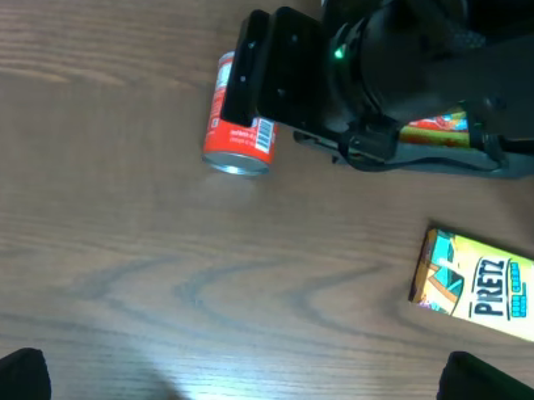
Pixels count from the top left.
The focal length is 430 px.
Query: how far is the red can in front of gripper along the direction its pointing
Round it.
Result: ~30 cm
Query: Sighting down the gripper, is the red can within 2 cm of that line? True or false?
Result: false
